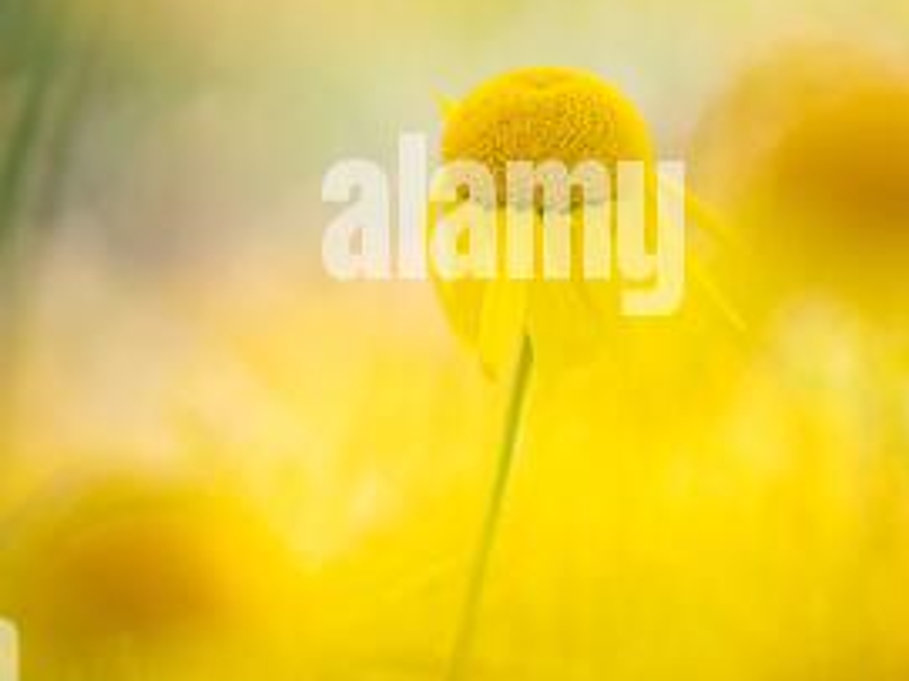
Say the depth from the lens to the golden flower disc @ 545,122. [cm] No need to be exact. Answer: around 17 cm
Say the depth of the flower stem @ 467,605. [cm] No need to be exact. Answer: around 17 cm
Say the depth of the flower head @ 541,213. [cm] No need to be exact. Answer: around 16 cm
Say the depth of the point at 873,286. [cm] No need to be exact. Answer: around 17 cm
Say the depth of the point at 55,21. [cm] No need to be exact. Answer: around 17 cm
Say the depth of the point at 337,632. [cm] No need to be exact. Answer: around 17 cm
